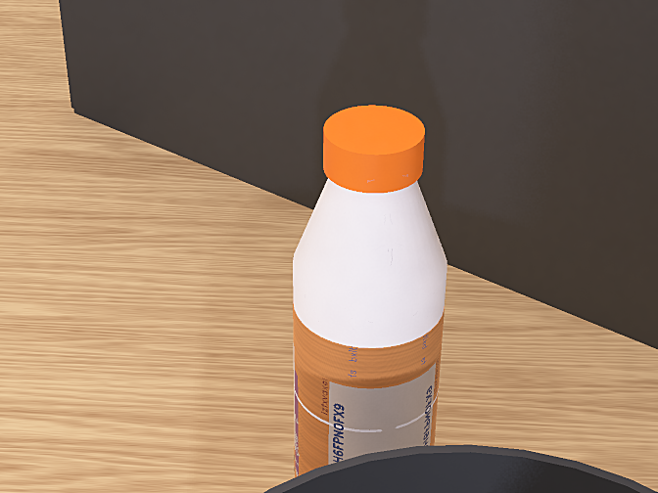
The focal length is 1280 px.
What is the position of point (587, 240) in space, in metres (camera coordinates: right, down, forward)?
(0.109, -0.003, 0.540)

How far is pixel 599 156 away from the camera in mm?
518

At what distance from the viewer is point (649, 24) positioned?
478mm

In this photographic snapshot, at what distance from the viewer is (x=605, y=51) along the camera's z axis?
49.4 cm

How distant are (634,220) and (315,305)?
0.599 feet

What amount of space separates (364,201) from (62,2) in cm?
35.2

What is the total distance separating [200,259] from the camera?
1.958 feet

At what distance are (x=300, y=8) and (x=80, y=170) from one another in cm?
15.8

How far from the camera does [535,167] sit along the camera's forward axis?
0.54 m

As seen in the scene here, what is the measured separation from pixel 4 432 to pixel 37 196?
174 millimetres

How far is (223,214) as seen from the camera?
629mm

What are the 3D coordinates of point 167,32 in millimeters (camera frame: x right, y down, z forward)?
(-80, -106, 637)

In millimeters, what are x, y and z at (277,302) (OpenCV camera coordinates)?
(-23, 25, 570)

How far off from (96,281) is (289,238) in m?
0.09

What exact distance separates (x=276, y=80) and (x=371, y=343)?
24.2 cm

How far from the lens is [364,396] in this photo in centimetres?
40.7

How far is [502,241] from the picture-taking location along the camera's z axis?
569 millimetres

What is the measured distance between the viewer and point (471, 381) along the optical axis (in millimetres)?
526
